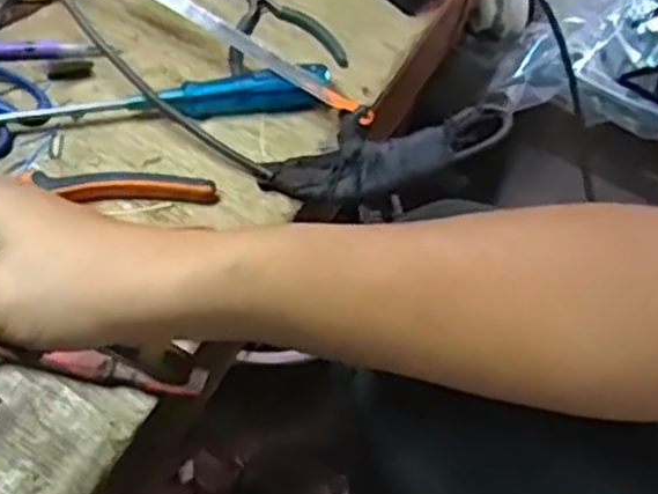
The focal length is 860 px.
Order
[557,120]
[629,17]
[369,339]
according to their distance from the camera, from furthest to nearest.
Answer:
[557,120] > [629,17] > [369,339]

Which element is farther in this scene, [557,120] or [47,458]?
[557,120]

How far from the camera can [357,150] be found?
571 millimetres

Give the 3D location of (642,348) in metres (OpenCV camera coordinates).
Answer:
(0.113, 0.037, 0.326)

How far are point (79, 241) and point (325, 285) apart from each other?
0.293ft

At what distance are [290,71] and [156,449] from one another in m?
0.40

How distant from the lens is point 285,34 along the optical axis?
25.88 inches

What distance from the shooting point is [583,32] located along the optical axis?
0.81 metres

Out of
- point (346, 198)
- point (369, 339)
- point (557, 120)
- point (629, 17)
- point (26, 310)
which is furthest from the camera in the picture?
point (557, 120)

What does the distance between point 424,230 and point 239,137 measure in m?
0.30

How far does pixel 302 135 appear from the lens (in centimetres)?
60.3

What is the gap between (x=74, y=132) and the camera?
0.58 metres

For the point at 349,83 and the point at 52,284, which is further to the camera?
the point at 349,83

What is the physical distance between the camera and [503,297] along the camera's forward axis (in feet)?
1.03

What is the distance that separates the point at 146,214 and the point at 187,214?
27 mm

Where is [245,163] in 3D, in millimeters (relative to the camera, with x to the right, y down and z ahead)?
(-57, -57, 577)

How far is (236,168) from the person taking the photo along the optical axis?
0.58m

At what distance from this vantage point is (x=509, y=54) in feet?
2.72

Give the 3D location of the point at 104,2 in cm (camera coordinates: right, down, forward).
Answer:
(-17.4, -19.0, 64.5)

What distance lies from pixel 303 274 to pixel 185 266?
0.04 metres

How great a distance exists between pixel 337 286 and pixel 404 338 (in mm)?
32

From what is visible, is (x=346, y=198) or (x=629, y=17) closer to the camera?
(x=346, y=198)

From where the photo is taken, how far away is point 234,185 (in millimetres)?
575
